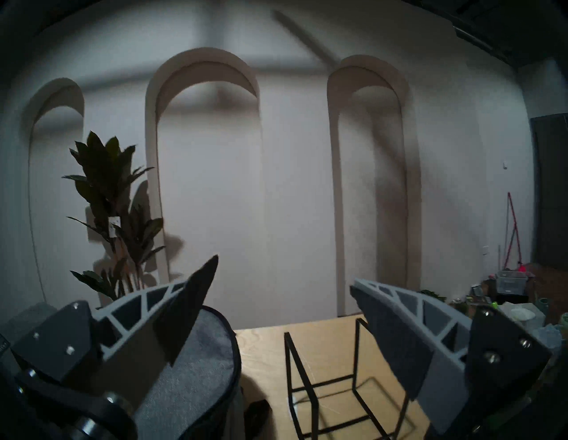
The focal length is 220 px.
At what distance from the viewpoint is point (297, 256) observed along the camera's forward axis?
5.145 feet

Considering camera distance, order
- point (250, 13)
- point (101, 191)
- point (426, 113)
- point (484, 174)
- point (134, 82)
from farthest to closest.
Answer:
1. point (484, 174)
2. point (426, 113)
3. point (250, 13)
4. point (134, 82)
5. point (101, 191)

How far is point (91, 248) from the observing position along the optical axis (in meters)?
1.357

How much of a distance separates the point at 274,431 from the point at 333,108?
6.473 ft

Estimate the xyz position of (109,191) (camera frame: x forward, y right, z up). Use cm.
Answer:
(116.8, -102.4, 16.8)

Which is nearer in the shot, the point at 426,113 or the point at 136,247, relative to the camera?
the point at 136,247

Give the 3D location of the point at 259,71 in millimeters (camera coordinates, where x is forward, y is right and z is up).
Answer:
(1435, -151, 1052)

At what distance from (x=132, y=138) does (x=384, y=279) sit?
7.563 feet

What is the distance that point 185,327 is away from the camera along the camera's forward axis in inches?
3.57

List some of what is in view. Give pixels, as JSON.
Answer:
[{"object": "black wire-frame stand", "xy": [322, 384]}, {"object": "bag", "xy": [190, 384]}]

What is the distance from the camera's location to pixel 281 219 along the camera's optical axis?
1.531 metres

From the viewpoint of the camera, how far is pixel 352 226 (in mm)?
1821

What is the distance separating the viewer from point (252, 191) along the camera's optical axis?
1.674 m

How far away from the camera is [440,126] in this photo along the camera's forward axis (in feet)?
5.546

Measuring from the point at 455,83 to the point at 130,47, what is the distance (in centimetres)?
284.0

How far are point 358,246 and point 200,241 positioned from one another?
1.303 meters

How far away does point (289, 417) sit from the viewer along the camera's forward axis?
0.279 m

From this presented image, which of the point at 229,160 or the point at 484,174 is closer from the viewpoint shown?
the point at 229,160
